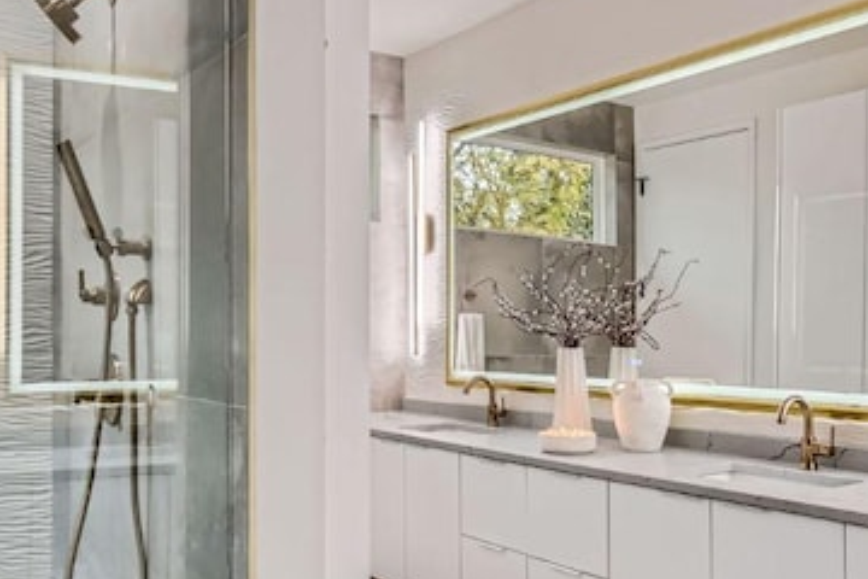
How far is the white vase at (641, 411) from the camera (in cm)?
311.3
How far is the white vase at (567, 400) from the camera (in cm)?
325.0
